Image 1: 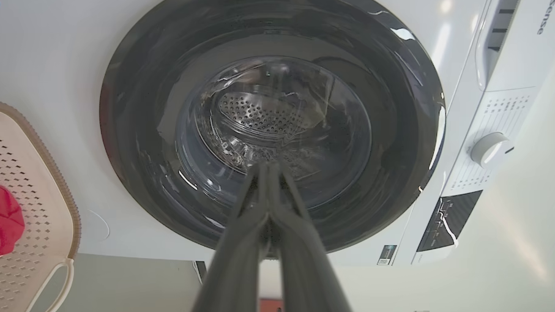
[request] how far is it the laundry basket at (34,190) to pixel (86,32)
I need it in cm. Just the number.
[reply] 28.9
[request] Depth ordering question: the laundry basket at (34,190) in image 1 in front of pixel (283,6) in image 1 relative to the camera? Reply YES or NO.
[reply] NO
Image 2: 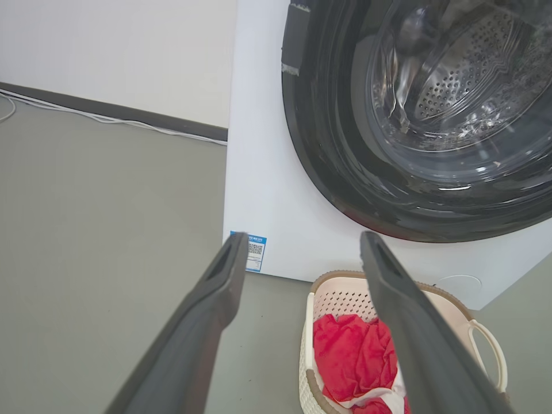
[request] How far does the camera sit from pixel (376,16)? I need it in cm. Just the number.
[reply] 29.2
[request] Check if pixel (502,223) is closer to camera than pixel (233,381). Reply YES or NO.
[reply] YES
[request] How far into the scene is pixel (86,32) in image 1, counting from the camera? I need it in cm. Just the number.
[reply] 36.4
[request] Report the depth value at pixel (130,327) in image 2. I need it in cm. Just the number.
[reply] 53.2
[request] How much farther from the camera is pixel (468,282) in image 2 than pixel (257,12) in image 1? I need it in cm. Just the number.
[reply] 22.7
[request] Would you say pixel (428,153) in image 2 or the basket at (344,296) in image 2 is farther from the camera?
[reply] basket at (344,296) in image 2
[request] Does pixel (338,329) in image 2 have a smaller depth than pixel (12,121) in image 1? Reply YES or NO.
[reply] NO
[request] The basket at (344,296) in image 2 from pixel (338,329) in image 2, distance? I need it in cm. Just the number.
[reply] 7.4
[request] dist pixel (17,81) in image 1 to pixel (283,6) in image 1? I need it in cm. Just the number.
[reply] 41.1
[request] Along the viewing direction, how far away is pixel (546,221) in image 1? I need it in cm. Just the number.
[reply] 72.7
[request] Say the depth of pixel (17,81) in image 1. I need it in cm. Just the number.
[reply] 41.5
